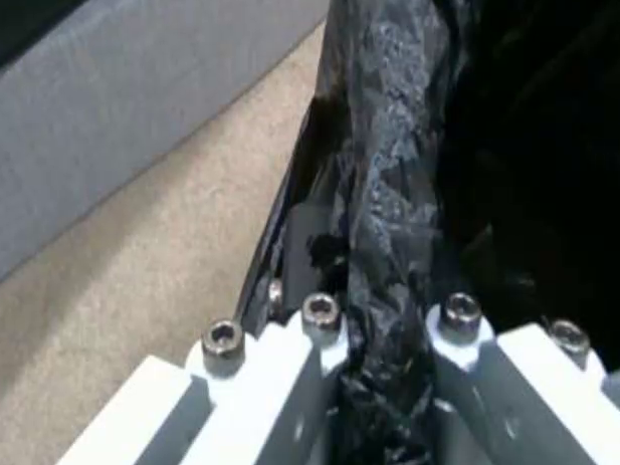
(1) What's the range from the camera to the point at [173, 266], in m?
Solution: Somewhere near 0.541m.
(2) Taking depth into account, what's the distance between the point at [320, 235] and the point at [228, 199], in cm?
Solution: The distance is about 48.5cm.
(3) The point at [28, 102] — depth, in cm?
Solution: Estimated at 45.2cm.
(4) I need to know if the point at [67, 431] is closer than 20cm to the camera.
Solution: No
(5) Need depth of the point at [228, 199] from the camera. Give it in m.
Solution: The depth is 0.588m.
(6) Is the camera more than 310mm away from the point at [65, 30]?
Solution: Yes
